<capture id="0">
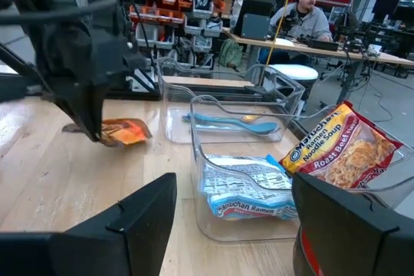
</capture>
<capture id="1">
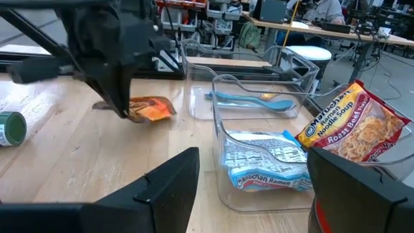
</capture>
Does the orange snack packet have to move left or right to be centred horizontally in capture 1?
left

